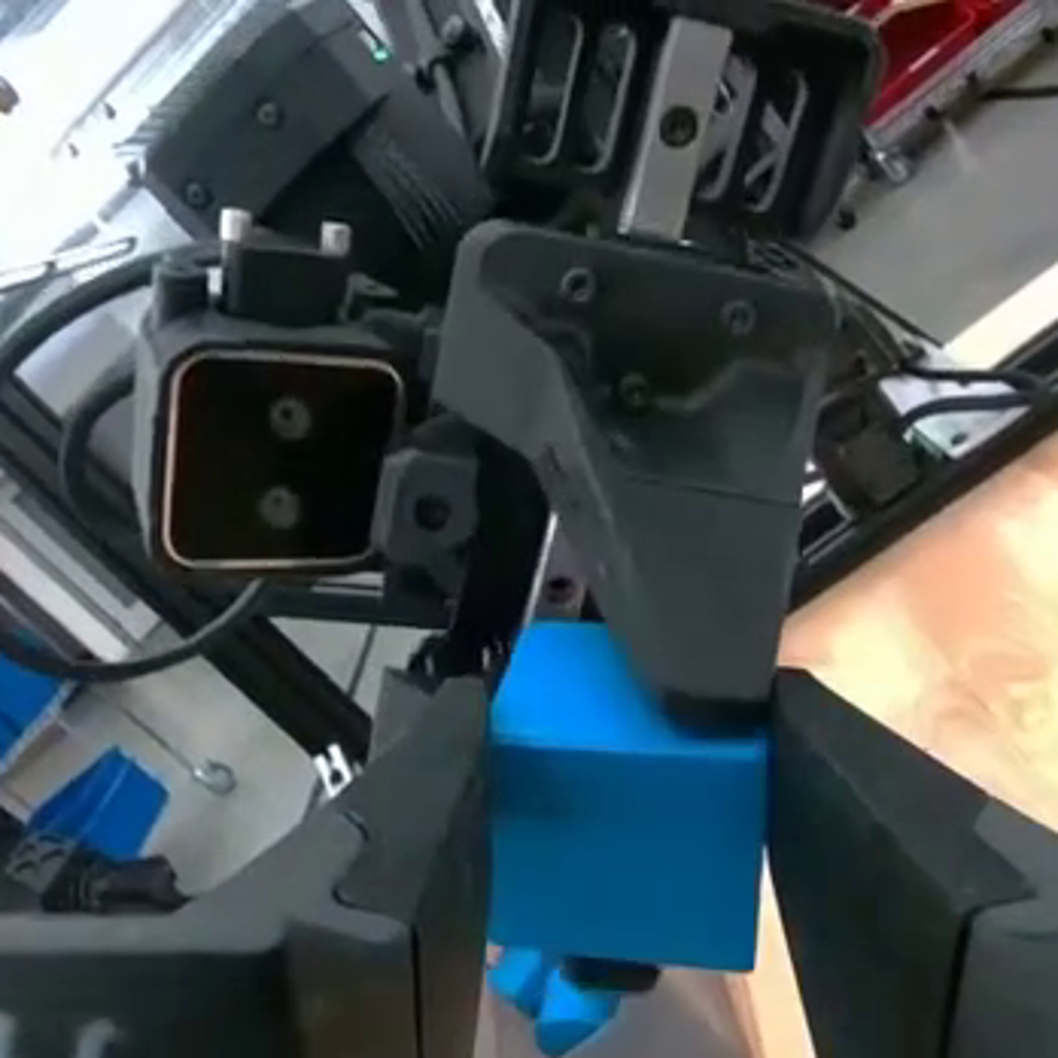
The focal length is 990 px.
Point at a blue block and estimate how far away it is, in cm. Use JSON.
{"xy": [627, 798], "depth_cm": 10.3}
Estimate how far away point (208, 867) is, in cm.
331.2
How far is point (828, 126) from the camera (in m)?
0.16
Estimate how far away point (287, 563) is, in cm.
19.3
